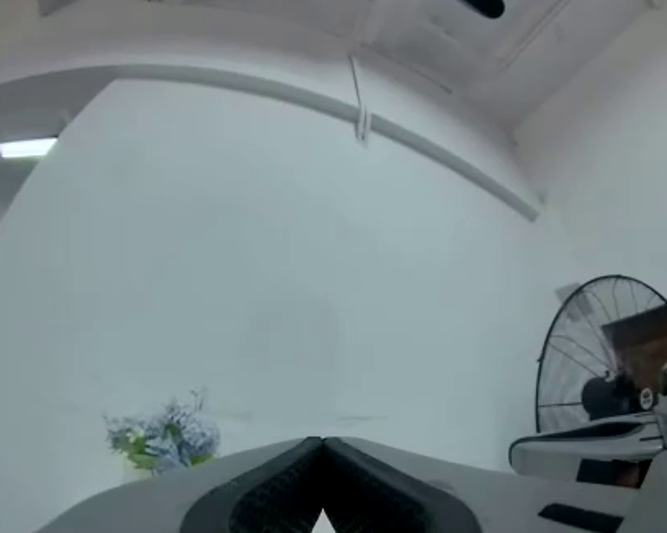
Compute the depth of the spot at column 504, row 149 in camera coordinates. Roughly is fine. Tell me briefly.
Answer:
157cm from the camera.
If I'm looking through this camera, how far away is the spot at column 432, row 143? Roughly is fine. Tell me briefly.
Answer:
Maybe 105cm.
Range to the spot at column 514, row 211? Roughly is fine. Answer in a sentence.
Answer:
It's 126cm away.
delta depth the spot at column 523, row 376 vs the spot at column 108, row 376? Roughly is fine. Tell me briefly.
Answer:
About 40cm.
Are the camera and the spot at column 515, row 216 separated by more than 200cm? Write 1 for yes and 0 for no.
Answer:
0
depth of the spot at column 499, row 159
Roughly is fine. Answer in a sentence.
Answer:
It's roughly 140cm from the lens.
